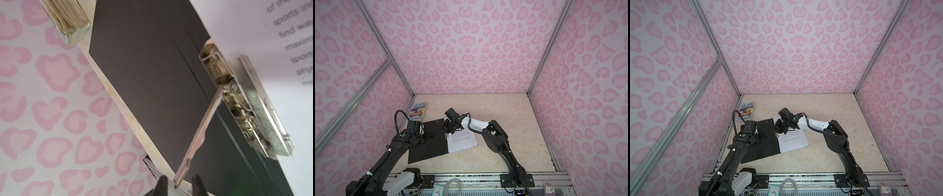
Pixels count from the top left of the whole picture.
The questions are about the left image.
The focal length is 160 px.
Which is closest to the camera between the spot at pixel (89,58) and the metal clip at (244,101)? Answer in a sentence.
Of the spot at pixel (89,58) and the metal clip at (244,101), the lower depth value goes to the metal clip at (244,101).

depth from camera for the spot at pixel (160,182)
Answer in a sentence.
The range from the camera to the spot at pixel (160,182) is 8.8 cm.

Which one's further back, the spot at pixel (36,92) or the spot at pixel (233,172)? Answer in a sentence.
Of the two, the spot at pixel (36,92) and the spot at pixel (233,172), the farther is the spot at pixel (36,92).

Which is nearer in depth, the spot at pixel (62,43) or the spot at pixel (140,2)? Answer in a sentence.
Comparing the spot at pixel (62,43) and the spot at pixel (140,2), the smaller distance from the camera belongs to the spot at pixel (140,2).

